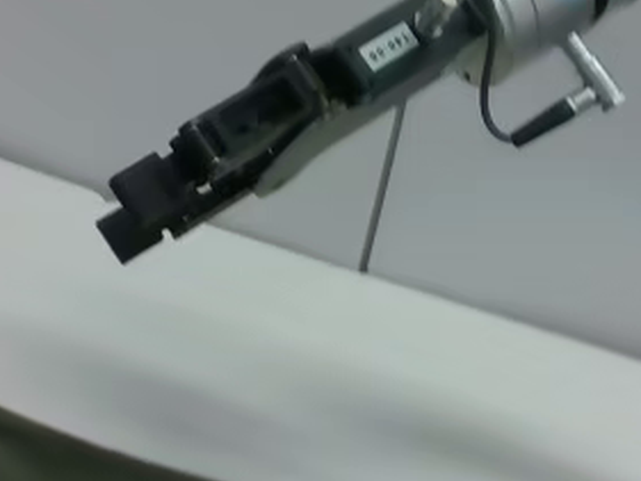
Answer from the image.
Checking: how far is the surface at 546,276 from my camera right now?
Roughly 0.854 m
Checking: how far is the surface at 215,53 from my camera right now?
Roughly 0.889 m
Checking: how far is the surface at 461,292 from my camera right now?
Roughly 0.871 m
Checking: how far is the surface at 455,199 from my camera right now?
Roughly 0.860 m
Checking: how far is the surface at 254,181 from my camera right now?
Roughly 0.522 m
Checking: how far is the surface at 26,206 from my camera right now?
Roughly 0.865 m
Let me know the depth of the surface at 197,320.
Roughly 0.741 m
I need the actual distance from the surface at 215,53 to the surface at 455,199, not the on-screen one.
Roughly 0.180 m
